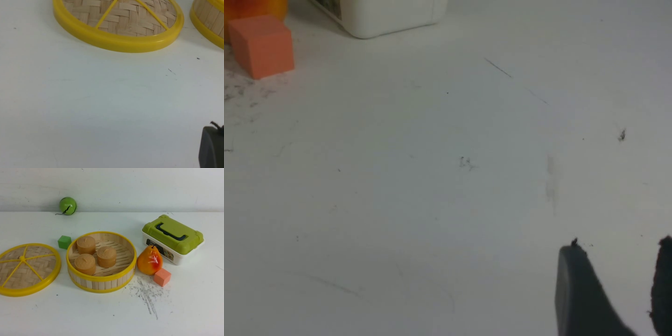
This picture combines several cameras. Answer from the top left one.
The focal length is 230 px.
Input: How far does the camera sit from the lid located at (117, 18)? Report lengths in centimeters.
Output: 33cm.
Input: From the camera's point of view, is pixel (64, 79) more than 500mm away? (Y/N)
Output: N.
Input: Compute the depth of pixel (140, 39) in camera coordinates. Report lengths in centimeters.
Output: 32cm.
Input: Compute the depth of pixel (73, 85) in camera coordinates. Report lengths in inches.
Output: 10in.
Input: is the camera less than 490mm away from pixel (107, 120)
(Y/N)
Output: Y.
